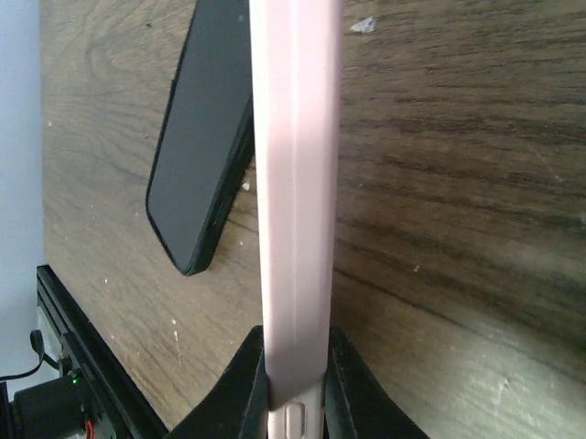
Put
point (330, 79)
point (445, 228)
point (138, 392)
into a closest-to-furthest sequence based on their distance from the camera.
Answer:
point (330, 79) → point (445, 228) → point (138, 392)

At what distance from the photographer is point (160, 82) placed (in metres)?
0.242

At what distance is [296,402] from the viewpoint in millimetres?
70

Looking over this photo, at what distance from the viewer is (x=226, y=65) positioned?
0.549 feet

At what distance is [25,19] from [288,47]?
26.26 inches

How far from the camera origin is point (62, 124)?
427mm

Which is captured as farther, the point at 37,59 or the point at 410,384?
the point at 37,59

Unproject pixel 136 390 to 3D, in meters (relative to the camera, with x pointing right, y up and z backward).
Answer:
(-0.137, -0.152, -0.314)

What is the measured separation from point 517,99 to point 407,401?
0.104m

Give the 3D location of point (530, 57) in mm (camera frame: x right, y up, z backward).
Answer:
(64, 43, -94)

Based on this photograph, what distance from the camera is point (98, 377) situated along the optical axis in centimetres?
36.4

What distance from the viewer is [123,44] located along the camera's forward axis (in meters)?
0.283

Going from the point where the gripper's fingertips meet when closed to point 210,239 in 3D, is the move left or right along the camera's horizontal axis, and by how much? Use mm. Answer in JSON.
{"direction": "left", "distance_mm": 46}

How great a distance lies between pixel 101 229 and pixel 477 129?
0.345 metres

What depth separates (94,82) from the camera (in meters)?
0.336

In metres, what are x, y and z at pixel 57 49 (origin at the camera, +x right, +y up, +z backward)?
(-0.280, 0.203, -0.422)

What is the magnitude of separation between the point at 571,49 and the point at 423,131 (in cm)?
4.1

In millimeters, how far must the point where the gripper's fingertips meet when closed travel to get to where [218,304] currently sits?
123

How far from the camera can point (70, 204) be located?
1.388 feet

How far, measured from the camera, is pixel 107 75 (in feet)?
1.023

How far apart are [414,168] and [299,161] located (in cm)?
7.9

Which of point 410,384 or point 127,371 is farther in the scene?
point 127,371

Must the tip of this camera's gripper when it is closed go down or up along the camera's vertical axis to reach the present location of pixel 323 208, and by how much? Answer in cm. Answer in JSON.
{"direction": "up", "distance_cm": 3.6}

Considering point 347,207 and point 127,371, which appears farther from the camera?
point 127,371

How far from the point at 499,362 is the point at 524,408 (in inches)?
0.51

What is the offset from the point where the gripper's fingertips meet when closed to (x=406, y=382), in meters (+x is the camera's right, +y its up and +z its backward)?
(0.039, -0.024, -0.031)

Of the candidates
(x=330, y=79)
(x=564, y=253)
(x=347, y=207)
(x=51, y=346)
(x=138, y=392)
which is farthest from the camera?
(x=51, y=346)
